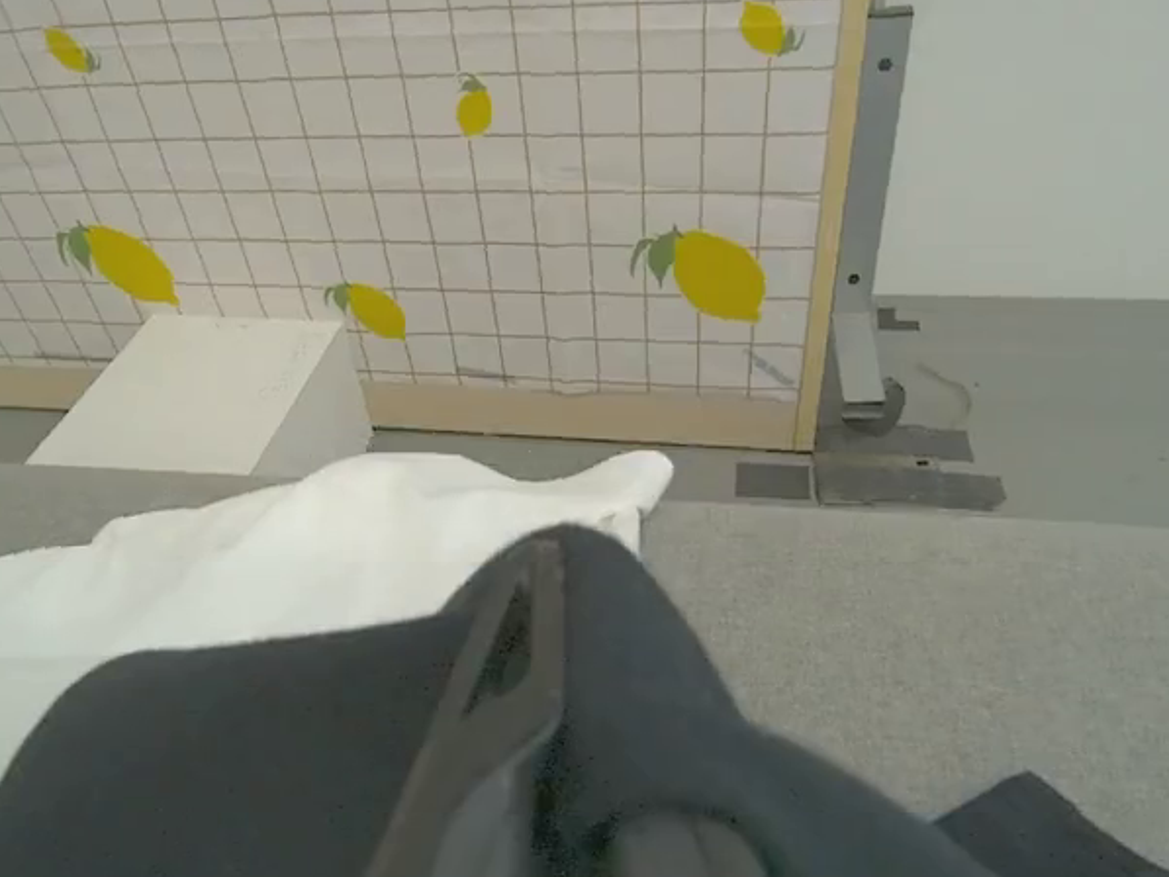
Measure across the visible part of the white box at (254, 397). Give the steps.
Real size ≈ 27.0 cm
Edges: (86, 390), (364, 402)
Size in pixels = √((364 - 86)² + (402 - 390)²) = 278 px
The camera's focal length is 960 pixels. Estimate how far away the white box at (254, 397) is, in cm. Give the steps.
Distance from the camera = focal length · real size / size in pixels = 960 · 27.0 / 278 = 93.2 cm
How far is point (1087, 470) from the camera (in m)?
0.947
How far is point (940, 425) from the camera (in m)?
0.998
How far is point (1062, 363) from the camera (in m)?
1.048
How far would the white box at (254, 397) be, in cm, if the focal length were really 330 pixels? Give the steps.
Distance from the camera = focal length · real size / size in pixels = 330 · 27.0 / 278 = 32.1 cm
